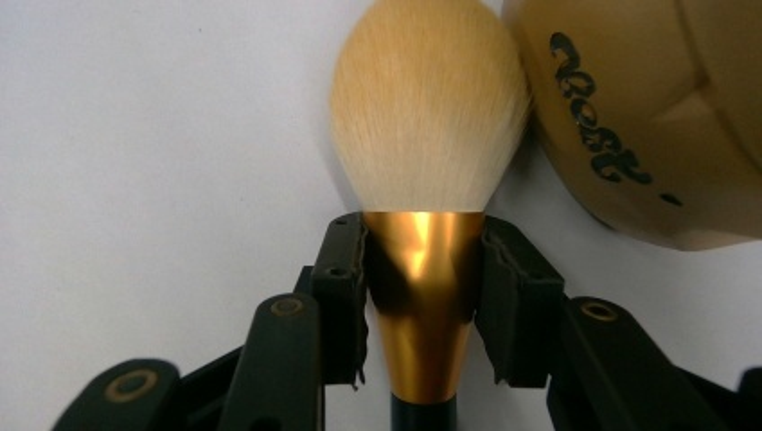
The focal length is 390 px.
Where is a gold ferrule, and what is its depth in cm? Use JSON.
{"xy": [421, 245], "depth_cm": 7.3}
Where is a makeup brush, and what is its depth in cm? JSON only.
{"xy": [430, 97], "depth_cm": 6.9}
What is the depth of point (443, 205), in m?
0.07
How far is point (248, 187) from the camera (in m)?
0.10
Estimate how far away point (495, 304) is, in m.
0.08
